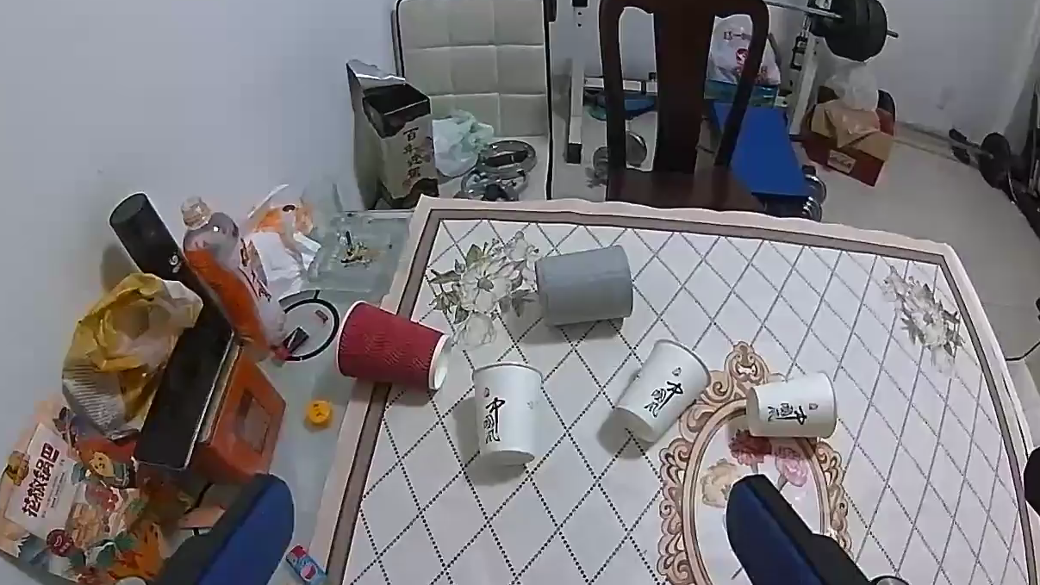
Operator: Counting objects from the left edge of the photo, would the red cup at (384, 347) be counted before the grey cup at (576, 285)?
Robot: yes
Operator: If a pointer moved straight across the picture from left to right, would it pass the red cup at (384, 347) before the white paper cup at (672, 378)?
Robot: yes
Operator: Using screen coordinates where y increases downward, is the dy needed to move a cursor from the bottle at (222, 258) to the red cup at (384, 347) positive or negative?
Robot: positive
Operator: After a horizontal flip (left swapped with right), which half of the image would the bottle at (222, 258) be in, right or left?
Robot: right
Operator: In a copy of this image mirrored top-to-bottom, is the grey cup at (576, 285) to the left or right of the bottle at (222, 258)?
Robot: right
